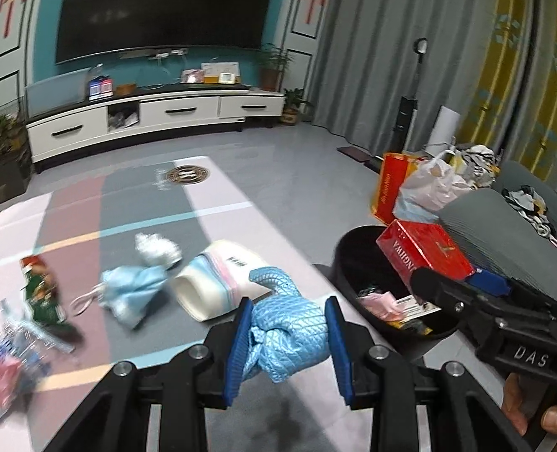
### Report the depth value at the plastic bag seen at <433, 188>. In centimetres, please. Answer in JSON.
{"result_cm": 87.4}

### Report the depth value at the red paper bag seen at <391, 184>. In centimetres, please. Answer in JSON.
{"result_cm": 114.8}

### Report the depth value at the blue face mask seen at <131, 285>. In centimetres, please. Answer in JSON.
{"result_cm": 20.2}

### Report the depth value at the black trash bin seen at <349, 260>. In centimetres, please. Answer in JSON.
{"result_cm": 40.2}

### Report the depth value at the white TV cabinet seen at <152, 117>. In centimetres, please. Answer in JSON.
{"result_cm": 152.3}

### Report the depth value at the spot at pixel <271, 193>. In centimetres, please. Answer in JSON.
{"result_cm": 129.4}

